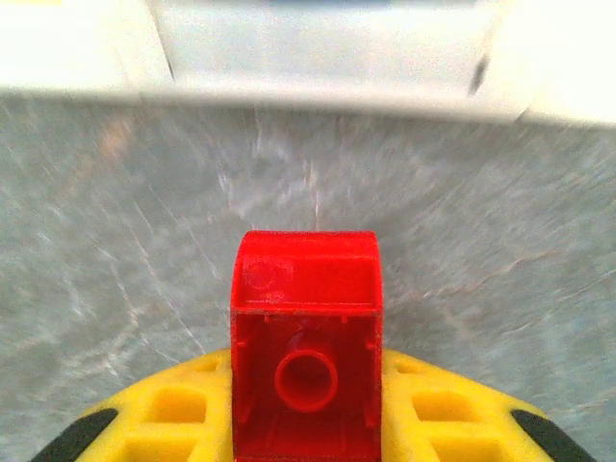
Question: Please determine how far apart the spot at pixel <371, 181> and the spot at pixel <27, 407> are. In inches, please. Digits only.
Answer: 6.5

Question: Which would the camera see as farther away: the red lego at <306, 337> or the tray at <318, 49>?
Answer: tray

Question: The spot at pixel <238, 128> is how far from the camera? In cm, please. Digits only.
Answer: 14.8

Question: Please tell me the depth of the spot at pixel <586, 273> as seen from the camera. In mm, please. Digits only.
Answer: 127

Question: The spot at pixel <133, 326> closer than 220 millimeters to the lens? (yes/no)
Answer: yes

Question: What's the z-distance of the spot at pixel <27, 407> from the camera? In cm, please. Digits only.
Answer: 15.3

